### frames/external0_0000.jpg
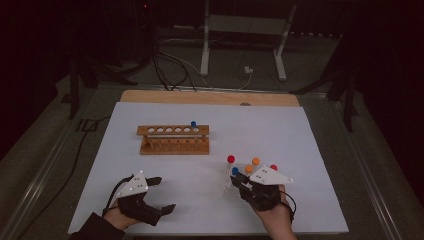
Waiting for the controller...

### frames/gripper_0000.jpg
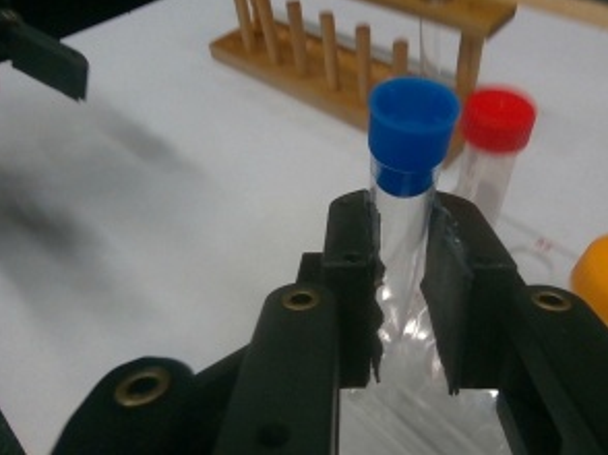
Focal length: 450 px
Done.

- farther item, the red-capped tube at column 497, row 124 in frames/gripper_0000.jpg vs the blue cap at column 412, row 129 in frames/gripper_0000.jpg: the red-capped tube
